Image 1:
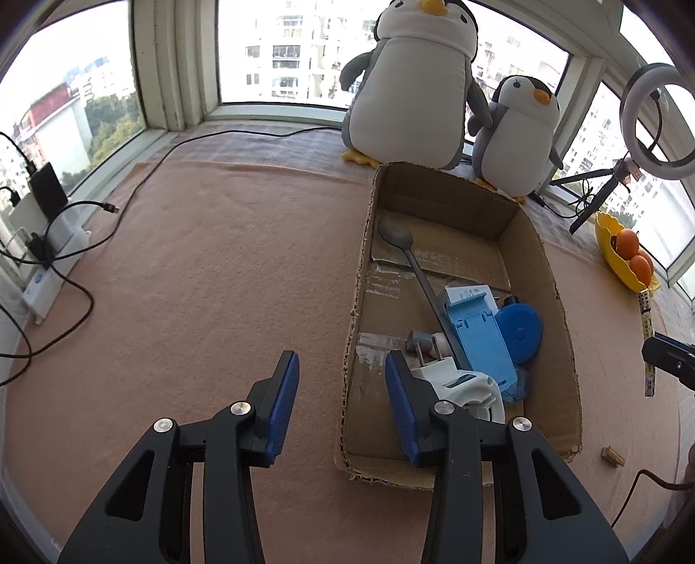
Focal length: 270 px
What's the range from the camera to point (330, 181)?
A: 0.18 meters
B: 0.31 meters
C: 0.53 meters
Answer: B: 0.31 meters
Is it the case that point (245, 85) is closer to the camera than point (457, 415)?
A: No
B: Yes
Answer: A: No
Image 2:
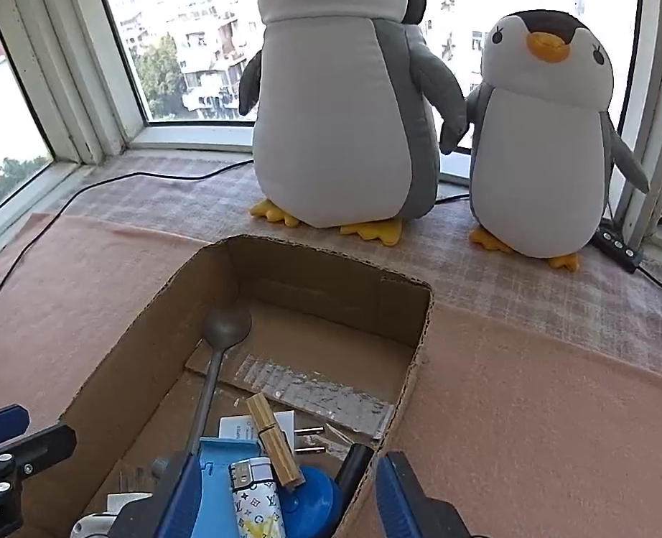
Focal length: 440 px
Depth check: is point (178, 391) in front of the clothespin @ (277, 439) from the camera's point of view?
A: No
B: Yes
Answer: A: No
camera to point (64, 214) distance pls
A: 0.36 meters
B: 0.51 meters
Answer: B: 0.51 meters
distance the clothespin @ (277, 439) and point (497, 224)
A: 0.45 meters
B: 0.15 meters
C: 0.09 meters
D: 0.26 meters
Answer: D: 0.26 meters
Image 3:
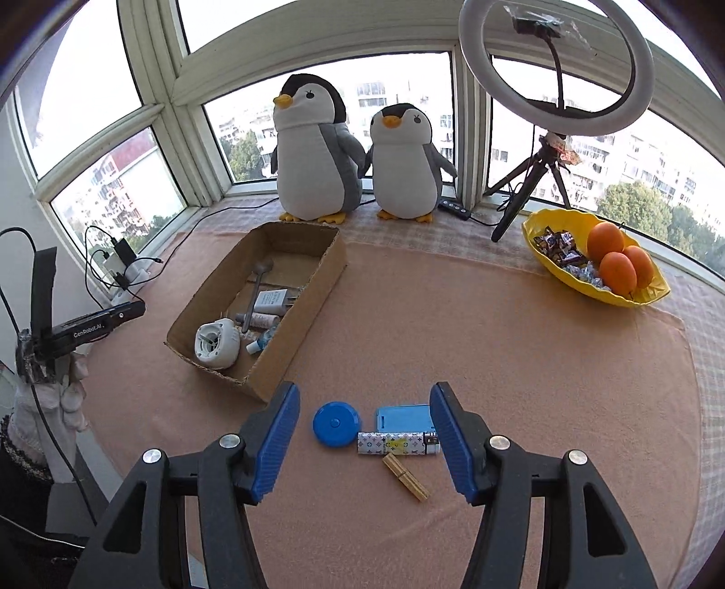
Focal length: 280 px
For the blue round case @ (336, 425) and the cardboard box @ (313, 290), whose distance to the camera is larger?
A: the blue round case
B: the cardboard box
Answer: B: the cardboard box
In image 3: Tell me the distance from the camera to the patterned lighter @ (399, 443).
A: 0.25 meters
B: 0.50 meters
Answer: A: 0.25 meters
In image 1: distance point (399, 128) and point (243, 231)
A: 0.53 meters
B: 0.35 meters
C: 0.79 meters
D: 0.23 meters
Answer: D: 0.23 meters
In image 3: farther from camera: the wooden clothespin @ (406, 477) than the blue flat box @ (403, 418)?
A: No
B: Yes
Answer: A: No
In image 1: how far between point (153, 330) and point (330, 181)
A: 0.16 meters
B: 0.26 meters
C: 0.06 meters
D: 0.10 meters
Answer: B: 0.26 meters
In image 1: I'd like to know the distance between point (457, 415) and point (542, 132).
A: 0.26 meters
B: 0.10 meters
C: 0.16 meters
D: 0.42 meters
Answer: D: 0.42 meters
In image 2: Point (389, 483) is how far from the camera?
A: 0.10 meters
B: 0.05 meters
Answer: A: 0.10 meters
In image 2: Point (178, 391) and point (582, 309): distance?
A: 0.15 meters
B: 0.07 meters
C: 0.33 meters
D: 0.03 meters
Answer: C: 0.33 meters
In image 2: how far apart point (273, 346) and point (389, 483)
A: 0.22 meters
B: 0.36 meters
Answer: A: 0.22 meters
